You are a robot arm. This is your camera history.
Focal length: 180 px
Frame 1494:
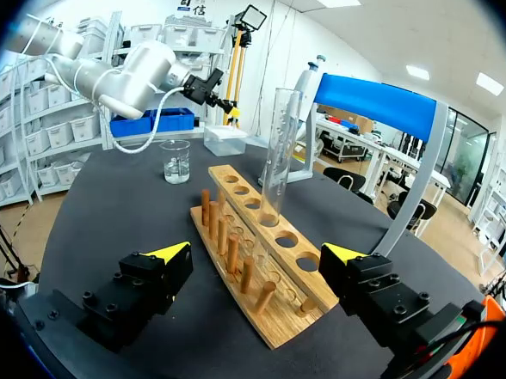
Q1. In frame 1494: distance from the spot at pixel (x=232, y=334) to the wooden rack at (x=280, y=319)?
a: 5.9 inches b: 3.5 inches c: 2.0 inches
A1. c

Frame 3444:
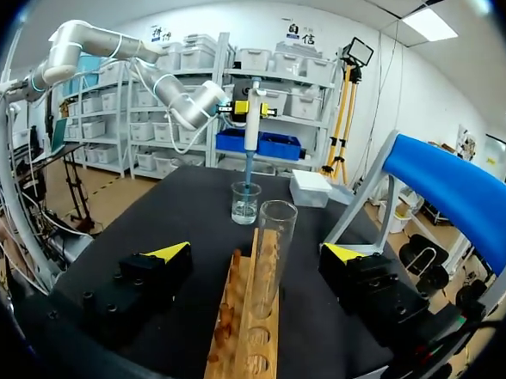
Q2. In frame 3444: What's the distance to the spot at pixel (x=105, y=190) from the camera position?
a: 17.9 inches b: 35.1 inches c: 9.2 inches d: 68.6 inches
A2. d

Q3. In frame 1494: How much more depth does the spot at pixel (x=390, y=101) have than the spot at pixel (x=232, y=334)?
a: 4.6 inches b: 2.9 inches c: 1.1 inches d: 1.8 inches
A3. d

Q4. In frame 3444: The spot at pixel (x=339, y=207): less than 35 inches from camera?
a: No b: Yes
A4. b

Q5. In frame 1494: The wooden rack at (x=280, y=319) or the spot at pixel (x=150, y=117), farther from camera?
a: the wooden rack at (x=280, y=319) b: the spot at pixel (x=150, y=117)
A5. b

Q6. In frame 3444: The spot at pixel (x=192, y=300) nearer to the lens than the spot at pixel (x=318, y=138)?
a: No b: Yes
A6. b

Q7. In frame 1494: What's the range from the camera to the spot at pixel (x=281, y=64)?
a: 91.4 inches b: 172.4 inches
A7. a

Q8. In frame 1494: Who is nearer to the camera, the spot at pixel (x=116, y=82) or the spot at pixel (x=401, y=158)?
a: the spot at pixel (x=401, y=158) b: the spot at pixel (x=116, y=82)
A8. b

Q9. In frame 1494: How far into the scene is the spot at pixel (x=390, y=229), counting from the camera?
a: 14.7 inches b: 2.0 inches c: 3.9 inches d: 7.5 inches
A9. d

